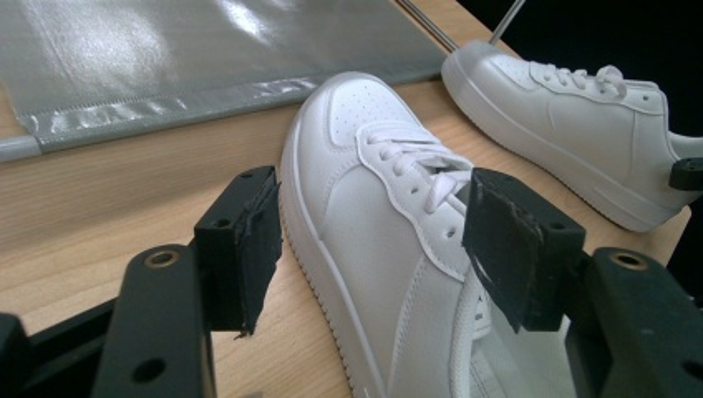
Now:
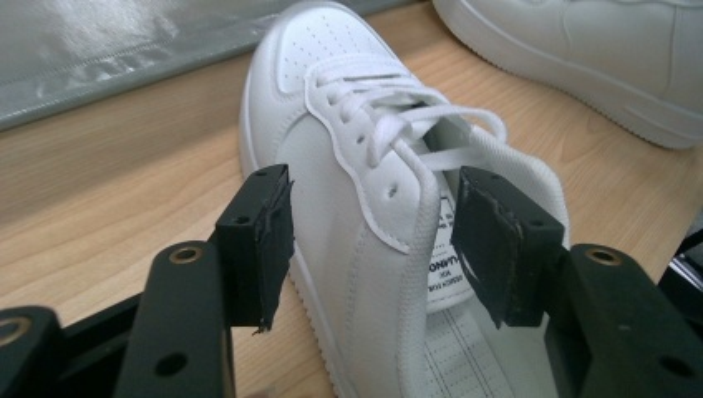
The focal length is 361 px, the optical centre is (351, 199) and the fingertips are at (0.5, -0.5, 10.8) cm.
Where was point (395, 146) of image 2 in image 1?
[448, 199]
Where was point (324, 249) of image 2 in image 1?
[375, 280]
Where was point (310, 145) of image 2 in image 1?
[362, 191]
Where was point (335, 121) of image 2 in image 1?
[388, 174]
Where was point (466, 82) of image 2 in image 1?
[467, 152]
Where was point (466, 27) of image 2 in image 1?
[472, 105]
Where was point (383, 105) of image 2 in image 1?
[422, 165]
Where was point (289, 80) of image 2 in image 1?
[340, 135]
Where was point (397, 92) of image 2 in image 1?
[435, 155]
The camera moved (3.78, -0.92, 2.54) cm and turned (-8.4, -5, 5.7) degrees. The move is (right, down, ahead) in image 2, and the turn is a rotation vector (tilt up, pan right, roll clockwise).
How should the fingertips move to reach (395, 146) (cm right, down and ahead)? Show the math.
In image 1: (448, 199)
Lens distortion: small
Corrected for the turn = (448, 199) rotated by (8.4, 5, -5.7) degrees = (481, 133)
Disparity in x = 481 − 395 = 86 px
Pixels from centre = 481 − 351 = 130 px
Depth = (focal length × move right − pixels from centre × move ahead) ÷ disparity = (361 × 3.78 − 130 × 2.54) ÷ 86 = (1364.58 − 330.2) ÷ 86 = 1034.38 ÷ 86 = 12.0 cm
Right of the camera = (x − centre x) × depth ÷ focal length = (395 − 351) × 12.0 ÷ 361 = 1.5 cm
Down from the camera = (y − centre y) × depth ÷ focal length = (146 − 199) × 12.0 ÷ 361 = -1.8 cm
Offset = (right, down, depth) − fingertips = (1.5, -1.8, 12.0) − (0.5, -0.5, 10.8) = (1.0, -1.3, 1.2) cm
Between the fingers? no
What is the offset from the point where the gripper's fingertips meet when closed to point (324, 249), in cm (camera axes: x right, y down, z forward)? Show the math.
In image 1: (375, 280)
Lens distortion: small
Corrected for the turn = (375, 280) rotated by (8.4, 5, -5.7) degrees = (411, 222)
Disparity in x = 411 − 324 = 87 px
Pixels from centre = 411 − 351 = 60 px
Depth = (focal length × move right − pixels from centre × move ahead) ÷ disparity = (361 × 3.78 − 60 × 2.54) ÷ 87 = (1364.58 − 152.4) ÷ 87 = 1212.18 ÷ 87 = 13.9 cm
Right of the camera = (x − centre x) × depth ÷ focal length = (324 − 351) × 13.9 ÷ 361 = -1.0 cm
Down from the camera = (y − centre y) × depth ÷ focal length = (249 − 199) × 13.9 ÷ 361 = 1.9 cm
Offset = (right, down, depth) − fingertips = (-1.0, 1.9, 13.9) − (0.5, -0.5, 10.8) = (-1.5, 2.4, 3.1) cm
Between the fingers? no
